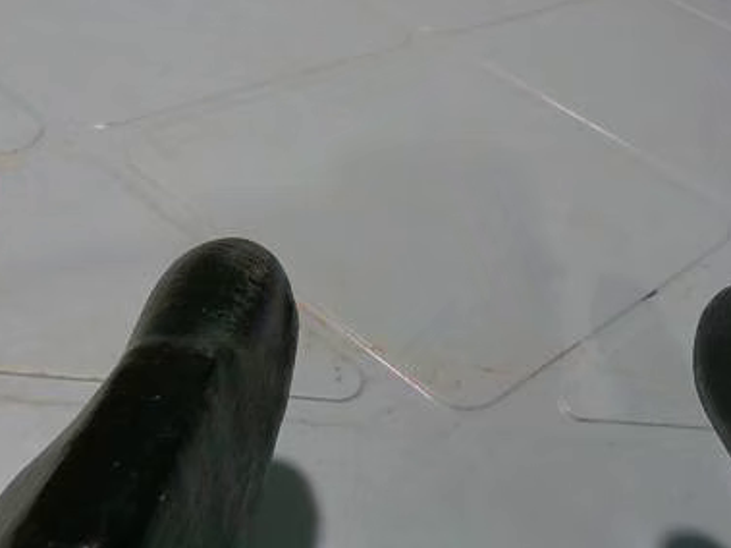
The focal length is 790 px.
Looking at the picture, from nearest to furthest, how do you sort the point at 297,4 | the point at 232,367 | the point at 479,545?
the point at 232,367
the point at 479,545
the point at 297,4

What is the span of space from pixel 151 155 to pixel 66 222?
0.085 ft

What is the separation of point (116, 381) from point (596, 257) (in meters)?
0.123

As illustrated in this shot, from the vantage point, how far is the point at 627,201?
18.7 centimetres

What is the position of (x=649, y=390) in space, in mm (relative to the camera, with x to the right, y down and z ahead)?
(54, 22, 144)

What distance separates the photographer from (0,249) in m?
0.148

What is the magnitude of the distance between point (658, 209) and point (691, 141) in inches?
1.52

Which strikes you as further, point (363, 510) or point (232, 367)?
point (363, 510)

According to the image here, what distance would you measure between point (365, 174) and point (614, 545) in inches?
3.79

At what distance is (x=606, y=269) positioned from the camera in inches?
6.61

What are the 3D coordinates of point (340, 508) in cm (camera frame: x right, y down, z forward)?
(-0.4, 3.5, 11.9)

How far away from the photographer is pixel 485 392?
0.139 metres

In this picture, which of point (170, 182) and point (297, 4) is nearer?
point (170, 182)

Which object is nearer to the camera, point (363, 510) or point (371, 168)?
point (363, 510)

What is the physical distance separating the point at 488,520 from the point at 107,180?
0.102 m

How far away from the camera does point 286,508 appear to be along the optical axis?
118 mm

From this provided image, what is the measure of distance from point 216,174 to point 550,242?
7.4cm

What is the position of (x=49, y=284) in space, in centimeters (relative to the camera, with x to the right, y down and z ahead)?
(-5.5, 0.2, 14.3)

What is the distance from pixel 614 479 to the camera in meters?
0.129

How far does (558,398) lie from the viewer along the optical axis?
14.0 cm

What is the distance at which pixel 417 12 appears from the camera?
0.241 meters

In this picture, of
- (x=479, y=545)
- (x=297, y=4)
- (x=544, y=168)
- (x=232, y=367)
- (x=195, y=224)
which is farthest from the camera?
(x=297, y=4)

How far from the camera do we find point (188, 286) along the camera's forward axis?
0.293 feet
